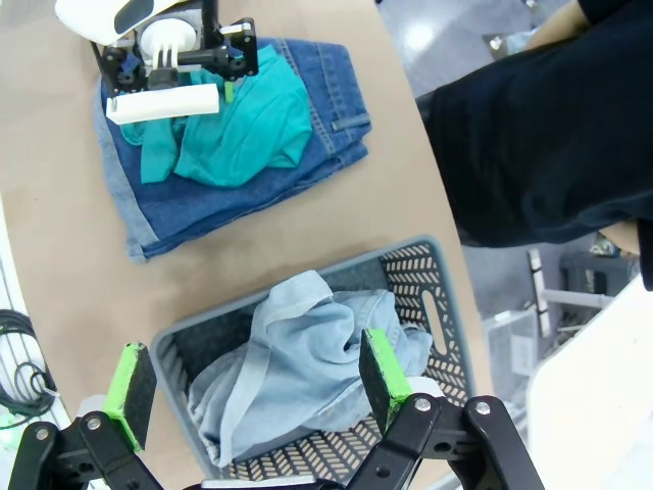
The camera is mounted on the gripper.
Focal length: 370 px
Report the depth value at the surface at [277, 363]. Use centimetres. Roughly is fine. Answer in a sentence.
Judging by eye, the surface at [277, 363] is 31 cm from the camera.
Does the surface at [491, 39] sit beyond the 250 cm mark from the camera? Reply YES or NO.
NO
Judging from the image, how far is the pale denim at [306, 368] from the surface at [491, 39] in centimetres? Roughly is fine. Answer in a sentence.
The vector from the pale denim at [306, 368] to the surface at [491, 39] has a length of 190 cm.
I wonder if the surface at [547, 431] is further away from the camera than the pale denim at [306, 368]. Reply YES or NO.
YES
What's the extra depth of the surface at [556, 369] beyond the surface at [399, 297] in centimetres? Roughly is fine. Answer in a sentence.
How much farther the surface at [556, 369] is than the surface at [399, 297] from the camera: 15 cm.
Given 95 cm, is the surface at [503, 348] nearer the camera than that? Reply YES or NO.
NO
